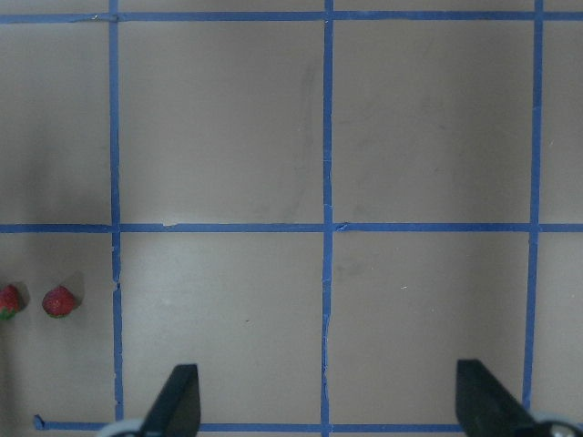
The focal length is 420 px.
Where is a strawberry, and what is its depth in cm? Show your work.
Pixel: (59, 300)
Endpoints: (48, 292), (68, 312)
Size in the image = √((68 − 48)² + (312 − 292)²) = 28 px
Actual size ≈ 3.2 cm
Depth = focal length × actual size / size in the image = 420 × 3.2 / 28 = 48.0 cm
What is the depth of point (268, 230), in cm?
48.6
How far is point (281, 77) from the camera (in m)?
0.477
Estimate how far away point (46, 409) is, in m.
0.498
